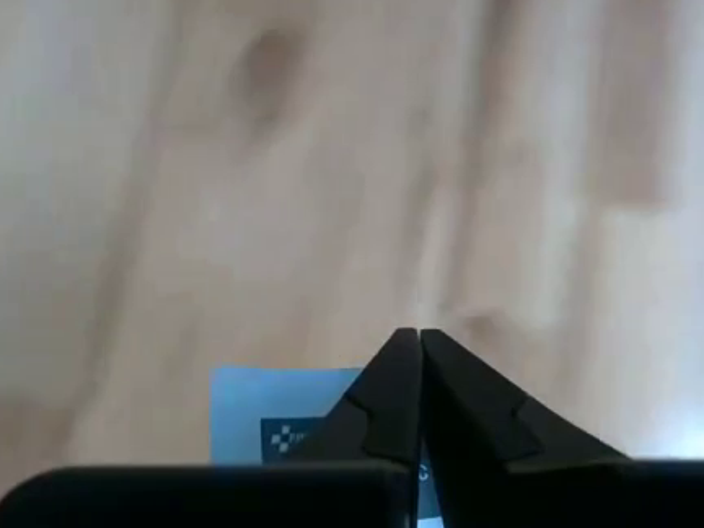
Input: Tell me how much more distant point x=57, y=435 is than the small flat packet @ x=281, y=434. I need it in inches. Number only.
Output: 1.4
Input: Can you tell me whether point x=491, y=525 or point x=514, y=85 is closer to the camera?
Output: point x=491, y=525
Input: From where this photo was taken, how far away is point x=442, y=80 in inches? Number only.
Output: 6.8
Input: Tell me the distance between the camera and point x=546, y=268. I need it in inches. Number only.
Output: 6.9
Input: I'd like to know the distance between the small flat packet @ x=281, y=434 and point x=246, y=111. I need it in inches. Number only.
Output: 3.8
